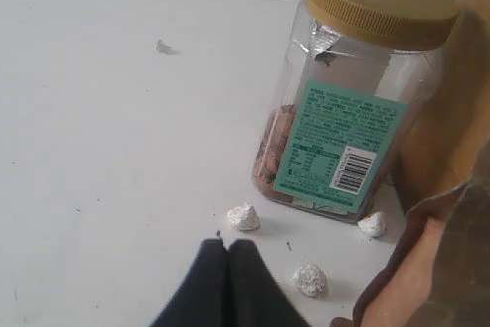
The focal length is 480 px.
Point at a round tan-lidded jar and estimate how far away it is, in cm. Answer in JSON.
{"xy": [372, 25], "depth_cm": 26.3}
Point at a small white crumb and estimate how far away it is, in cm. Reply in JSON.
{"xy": [244, 218], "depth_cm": 31.9}
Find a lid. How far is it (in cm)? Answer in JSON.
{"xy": [376, 4], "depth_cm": 26.5}
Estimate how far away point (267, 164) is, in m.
0.340
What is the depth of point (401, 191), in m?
0.384
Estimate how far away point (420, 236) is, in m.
0.206
